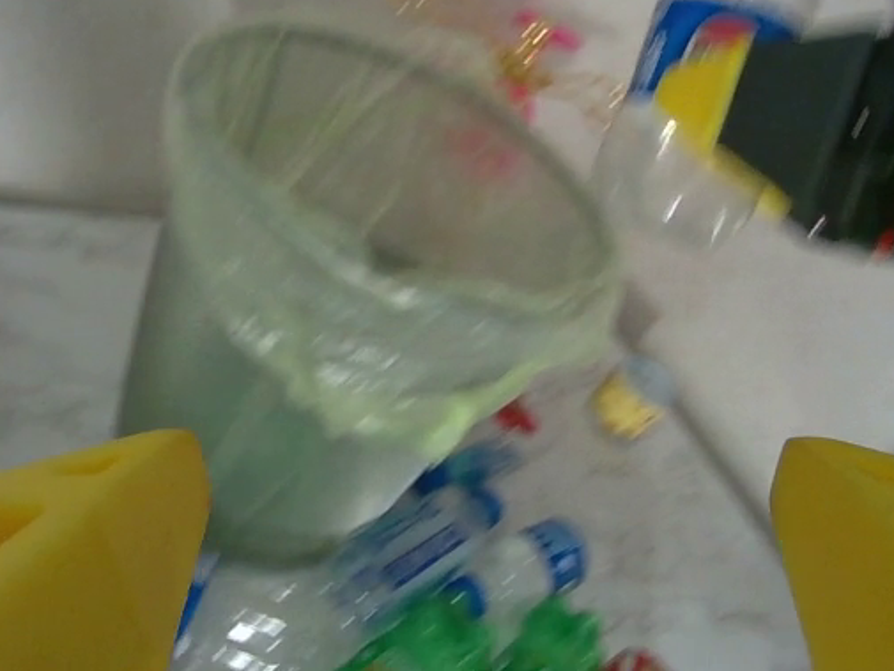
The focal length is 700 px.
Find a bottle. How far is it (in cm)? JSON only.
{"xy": [530, 565], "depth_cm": 50.9}
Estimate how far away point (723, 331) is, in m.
0.87
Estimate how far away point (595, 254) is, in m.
0.42
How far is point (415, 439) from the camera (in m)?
0.37
